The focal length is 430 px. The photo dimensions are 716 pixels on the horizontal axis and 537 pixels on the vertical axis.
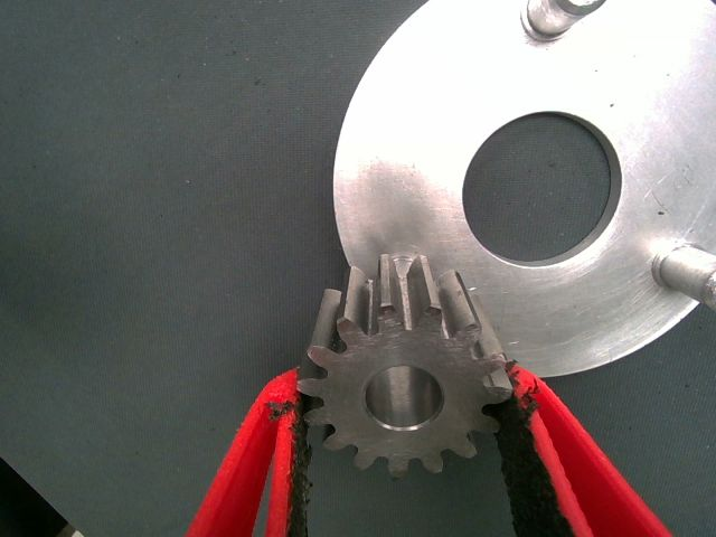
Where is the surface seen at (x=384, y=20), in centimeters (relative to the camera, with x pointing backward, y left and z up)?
(-13.4, -0.7, 8.0)

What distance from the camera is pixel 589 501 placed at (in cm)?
6.5

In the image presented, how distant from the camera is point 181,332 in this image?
174mm

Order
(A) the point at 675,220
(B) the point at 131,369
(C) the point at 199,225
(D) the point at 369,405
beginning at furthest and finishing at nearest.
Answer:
(B) the point at 131,369 → (C) the point at 199,225 → (A) the point at 675,220 → (D) the point at 369,405

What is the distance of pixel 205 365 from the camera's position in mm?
177

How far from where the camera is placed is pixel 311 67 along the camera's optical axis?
0.459 feet

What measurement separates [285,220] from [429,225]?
51mm

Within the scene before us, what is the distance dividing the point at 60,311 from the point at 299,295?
3.96 inches

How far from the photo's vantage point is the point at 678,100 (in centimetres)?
12.6

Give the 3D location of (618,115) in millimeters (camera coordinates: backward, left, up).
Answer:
(-129, -78, 49)

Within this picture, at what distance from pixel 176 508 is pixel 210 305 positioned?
108 millimetres

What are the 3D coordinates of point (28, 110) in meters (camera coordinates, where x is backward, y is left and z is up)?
(-0.151, 0.118, 0.059)

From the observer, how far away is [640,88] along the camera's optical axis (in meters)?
0.126

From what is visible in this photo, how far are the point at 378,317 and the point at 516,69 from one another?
0.096 m

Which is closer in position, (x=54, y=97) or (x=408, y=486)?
(x=54, y=97)

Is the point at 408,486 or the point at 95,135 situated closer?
the point at 95,135

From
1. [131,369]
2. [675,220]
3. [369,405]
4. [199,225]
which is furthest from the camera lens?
[131,369]

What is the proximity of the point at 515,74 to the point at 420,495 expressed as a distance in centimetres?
16.8

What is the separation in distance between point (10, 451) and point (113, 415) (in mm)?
59

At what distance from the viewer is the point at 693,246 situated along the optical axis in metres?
0.139

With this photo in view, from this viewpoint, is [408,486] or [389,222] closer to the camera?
[389,222]

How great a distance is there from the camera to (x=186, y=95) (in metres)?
0.146

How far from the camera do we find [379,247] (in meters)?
0.147
